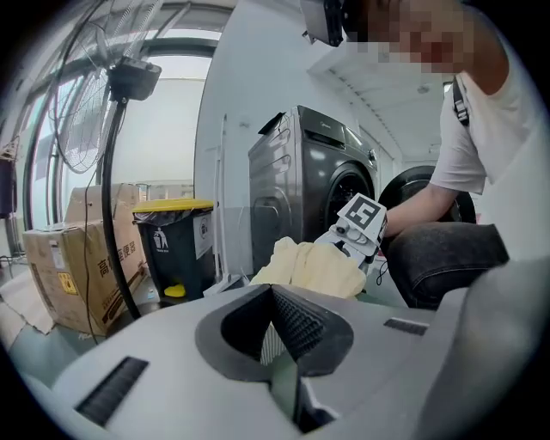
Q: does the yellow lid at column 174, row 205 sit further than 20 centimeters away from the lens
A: yes
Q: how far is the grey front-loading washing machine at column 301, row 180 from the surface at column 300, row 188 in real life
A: 2.1 centimeters
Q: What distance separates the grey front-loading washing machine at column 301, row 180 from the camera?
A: 33.7 centimeters
